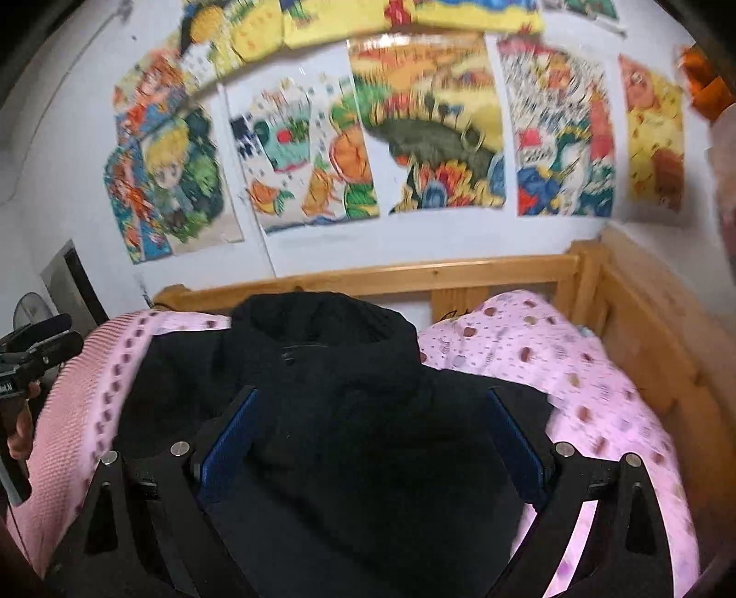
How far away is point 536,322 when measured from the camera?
1.076ft

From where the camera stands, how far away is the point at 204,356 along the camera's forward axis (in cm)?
33.0

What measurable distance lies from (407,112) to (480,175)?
17.6 centimetres

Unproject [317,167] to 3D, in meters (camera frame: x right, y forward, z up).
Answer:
(-0.100, 0.489, 0.275)

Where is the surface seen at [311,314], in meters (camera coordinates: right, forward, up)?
(-0.070, 0.336, -0.004)

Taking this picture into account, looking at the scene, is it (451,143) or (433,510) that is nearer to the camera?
(433,510)

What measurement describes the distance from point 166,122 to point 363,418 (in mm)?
747

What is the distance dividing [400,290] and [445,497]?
403 mm

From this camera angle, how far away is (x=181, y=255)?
63.8 cm

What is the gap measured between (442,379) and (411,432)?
6.7 centimetres

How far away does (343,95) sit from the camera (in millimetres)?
404

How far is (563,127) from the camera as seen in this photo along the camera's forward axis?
36.2 centimetres

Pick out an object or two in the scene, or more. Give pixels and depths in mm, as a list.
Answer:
- pink dotted quilt (552, 350): 286 mm

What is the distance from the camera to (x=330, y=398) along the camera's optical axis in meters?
0.304

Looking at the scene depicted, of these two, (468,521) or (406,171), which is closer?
(468,521)

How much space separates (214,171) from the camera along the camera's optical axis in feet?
1.652

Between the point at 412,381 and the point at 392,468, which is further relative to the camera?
the point at 412,381

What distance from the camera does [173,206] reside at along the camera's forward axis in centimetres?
55.4
